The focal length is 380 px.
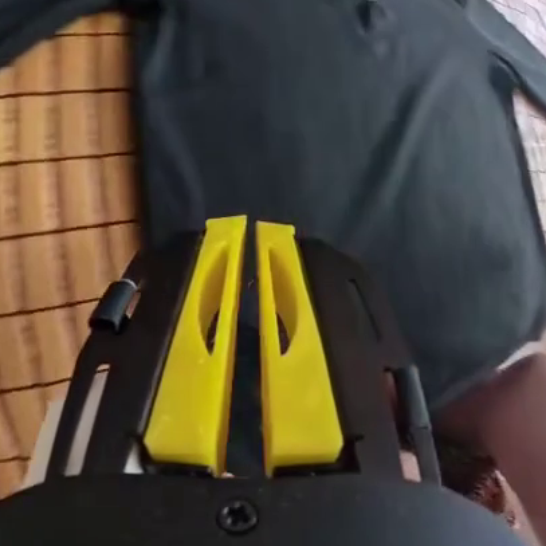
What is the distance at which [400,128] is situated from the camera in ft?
1.184

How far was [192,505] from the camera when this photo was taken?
0.052 meters

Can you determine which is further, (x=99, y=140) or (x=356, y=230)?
(x=356, y=230)

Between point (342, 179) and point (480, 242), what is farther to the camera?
point (480, 242)

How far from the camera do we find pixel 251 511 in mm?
53

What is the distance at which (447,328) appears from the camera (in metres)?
0.377

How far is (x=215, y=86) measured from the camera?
271mm

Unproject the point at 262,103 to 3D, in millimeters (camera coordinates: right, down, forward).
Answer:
(-8, -138, 289)

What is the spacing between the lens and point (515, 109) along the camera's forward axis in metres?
0.497

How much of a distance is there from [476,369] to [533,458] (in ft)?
0.855

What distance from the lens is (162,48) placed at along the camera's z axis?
25.0cm

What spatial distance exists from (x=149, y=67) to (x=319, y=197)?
174 millimetres

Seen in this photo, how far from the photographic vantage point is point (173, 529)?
4.8 cm

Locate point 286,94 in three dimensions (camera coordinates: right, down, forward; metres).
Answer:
(0.013, -0.152, 0.300)

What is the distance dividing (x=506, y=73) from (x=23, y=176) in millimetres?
630

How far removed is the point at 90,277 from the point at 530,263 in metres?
0.536

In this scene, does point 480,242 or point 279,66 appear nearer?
point 279,66

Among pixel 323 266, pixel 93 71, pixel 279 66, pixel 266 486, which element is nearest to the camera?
pixel 266 486

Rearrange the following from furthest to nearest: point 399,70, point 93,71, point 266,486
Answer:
1. point 399,70
2. point 93,71
3. point 266,486

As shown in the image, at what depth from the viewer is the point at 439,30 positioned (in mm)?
410

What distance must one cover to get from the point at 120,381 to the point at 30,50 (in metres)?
0.273

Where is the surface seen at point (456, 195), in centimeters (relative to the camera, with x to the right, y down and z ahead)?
(21.0, -8.3, 39.6)

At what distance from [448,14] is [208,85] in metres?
0.410
